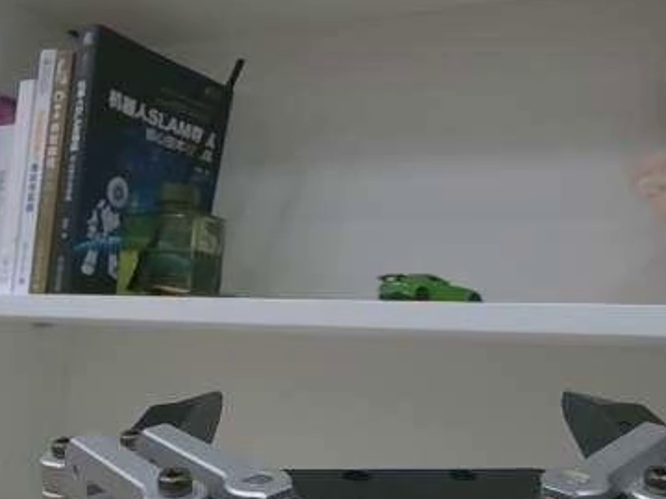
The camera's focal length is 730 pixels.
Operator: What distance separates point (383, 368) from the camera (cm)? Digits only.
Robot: 70.5
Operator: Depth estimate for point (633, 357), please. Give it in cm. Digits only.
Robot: 62.2
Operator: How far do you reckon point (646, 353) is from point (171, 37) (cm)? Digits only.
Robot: 61.3
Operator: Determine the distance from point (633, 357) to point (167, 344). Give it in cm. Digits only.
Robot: 47.6
